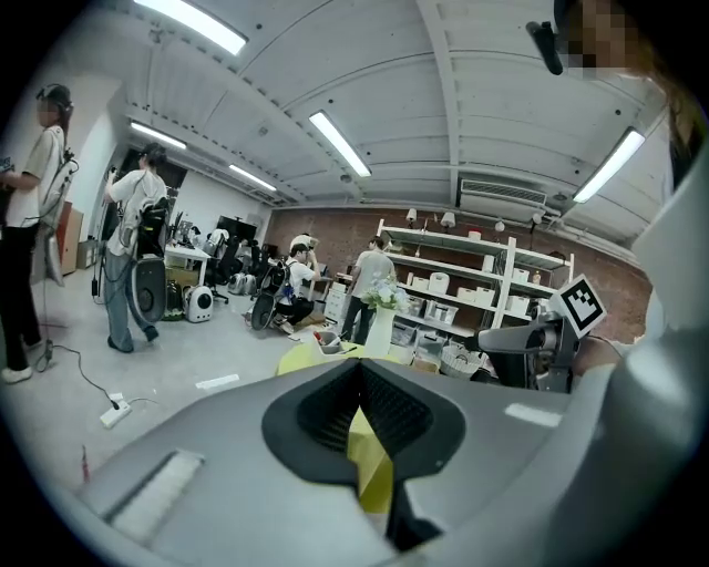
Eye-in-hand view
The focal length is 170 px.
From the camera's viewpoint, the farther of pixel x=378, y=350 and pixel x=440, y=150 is pixel x=440, y=150.
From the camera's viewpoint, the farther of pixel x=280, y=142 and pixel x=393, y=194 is pixel x=393, y=194.
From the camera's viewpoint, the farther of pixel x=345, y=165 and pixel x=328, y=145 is pixel x=345, y=165.
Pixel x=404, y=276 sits 2.85 m from the camera.
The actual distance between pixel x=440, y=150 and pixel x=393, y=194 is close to 1.55 m.
